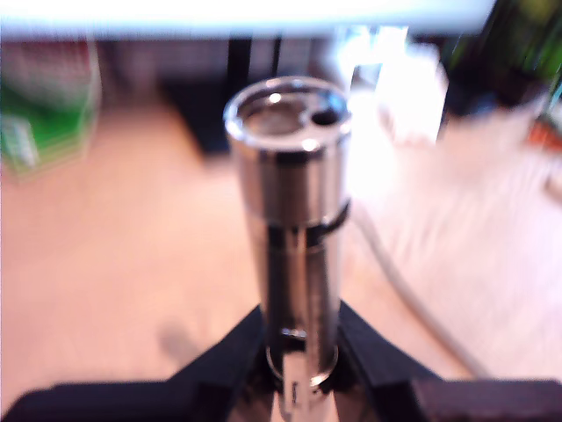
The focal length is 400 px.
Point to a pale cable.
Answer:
[414,308]

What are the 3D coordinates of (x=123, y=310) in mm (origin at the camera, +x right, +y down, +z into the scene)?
(-114, 63, 272)

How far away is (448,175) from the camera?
1.581 feet

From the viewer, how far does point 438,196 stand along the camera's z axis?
0.45 m

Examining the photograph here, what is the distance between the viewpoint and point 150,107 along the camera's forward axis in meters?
0.46

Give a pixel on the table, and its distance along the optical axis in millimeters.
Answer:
[104, 289], 281 millimeters

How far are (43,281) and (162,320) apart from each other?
0.285 feet

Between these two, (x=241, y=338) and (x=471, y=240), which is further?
(x=471, y=240)

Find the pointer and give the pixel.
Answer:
[290,229]

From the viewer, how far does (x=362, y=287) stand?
330mm

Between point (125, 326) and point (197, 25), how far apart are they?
236 mm

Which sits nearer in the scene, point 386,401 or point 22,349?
point 386,401

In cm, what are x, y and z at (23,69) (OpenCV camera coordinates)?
(-25.7, -14.3, 38.2)

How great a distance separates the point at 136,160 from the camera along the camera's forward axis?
38.8 centimetres

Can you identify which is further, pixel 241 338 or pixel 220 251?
pixel 220 251

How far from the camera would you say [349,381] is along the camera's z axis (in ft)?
0.30

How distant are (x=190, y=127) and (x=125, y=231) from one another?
0.16 metres

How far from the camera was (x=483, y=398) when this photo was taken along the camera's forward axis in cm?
5.4

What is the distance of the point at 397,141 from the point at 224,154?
0.23 m

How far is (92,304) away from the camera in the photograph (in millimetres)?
271
